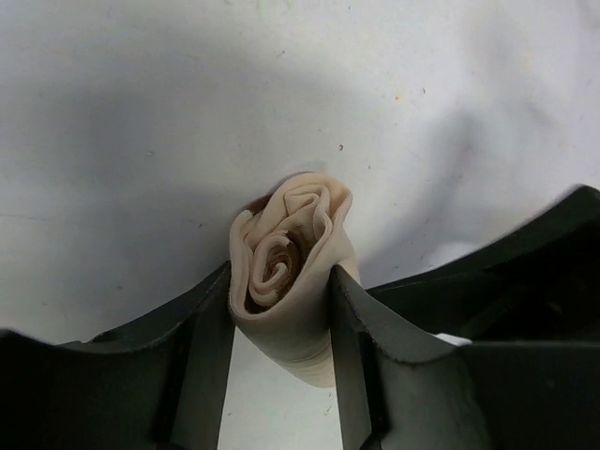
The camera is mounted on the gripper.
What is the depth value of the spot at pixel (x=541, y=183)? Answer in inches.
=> It's roughly 14.2 inches from the lens.
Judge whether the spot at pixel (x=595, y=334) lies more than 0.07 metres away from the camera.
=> yes
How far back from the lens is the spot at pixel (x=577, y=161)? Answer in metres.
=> Close to 0.411 metres.
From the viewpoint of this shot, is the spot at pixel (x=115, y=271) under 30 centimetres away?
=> yes
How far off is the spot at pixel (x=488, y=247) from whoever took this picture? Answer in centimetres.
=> About 17.9 centimetres.
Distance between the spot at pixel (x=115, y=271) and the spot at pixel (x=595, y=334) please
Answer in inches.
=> Around 7.2 inches, point to point.
